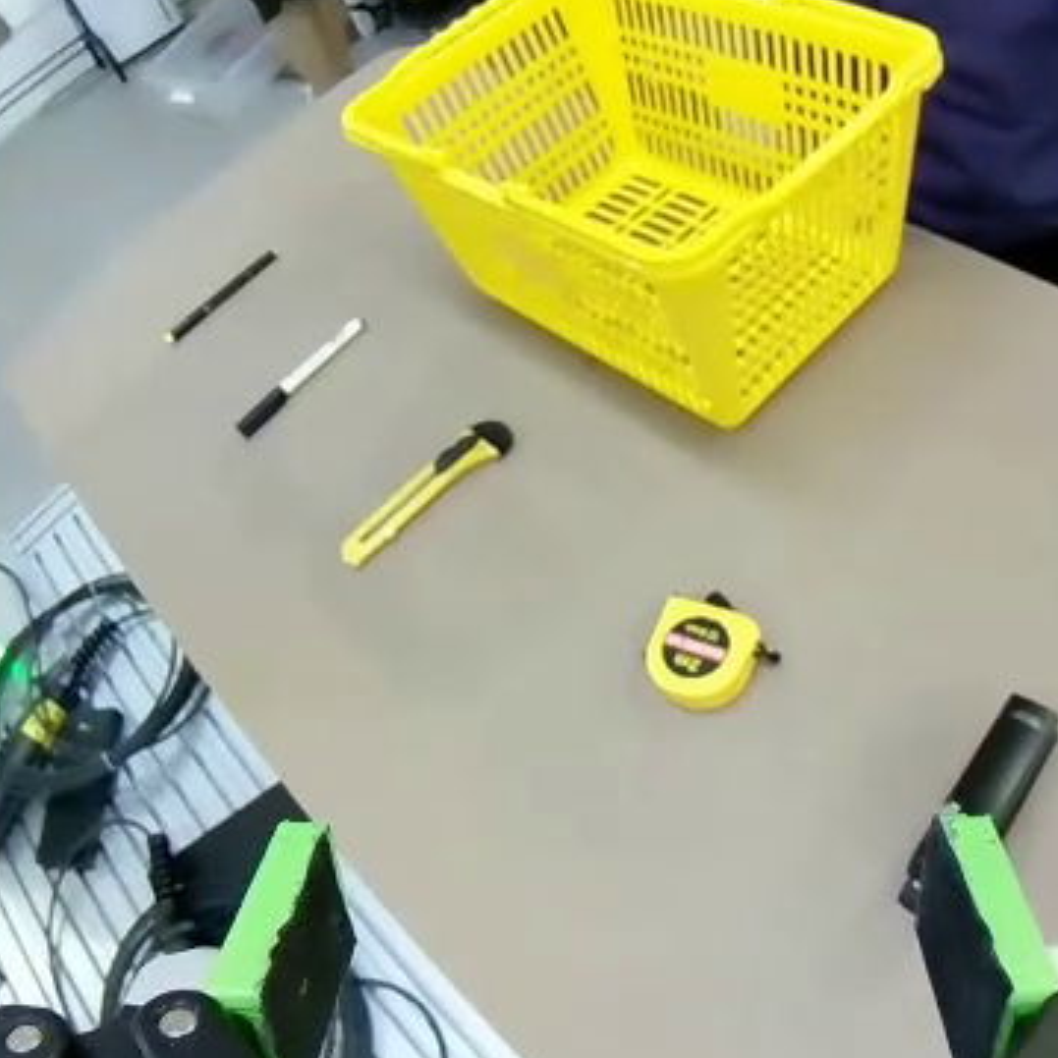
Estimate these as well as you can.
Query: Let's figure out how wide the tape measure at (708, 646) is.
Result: 6.5 centimeters
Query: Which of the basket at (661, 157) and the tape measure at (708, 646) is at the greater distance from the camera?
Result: The basket
